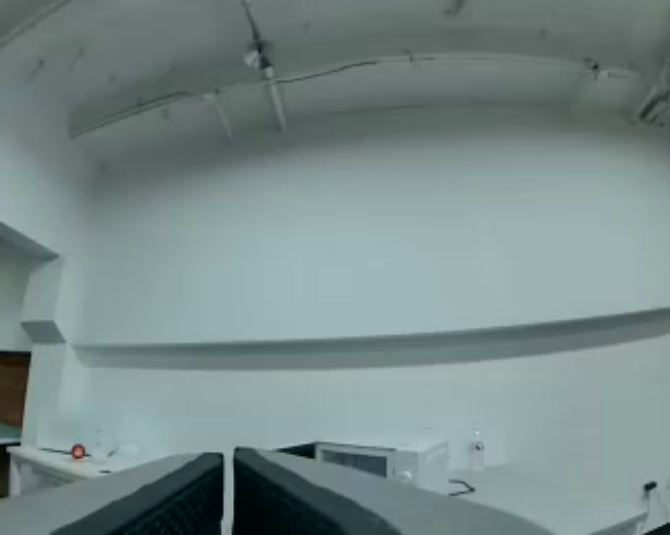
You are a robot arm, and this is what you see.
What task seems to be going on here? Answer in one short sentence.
No clear task is visible, as the gripper doesn't appear to be holding anything.

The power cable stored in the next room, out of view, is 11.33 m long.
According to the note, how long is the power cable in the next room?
11.33 m

So how far away from us is the spot at 7,40 in this picture? A rough figure will do.
approx. 4 ft

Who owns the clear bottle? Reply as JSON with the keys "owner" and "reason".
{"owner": null, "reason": "The photo can't show who owns the bottle."}

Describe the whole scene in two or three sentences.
The view looks up at a large, mostly bare white wall with a long horizontal ledge and pipes running along the ceiling. Near the bottom are white surfaces holding a white microwave, a clear bottle and a small round red object. Two dark-edged gripper fingers reach in from the bottom edge.

Which is farther away in this picture, the spot at 125,335 or the microwave located at 385,457?
the spot at 125,335

what depth is the spot at 197,158 at
A rough figure will do.
approx. 7 ft

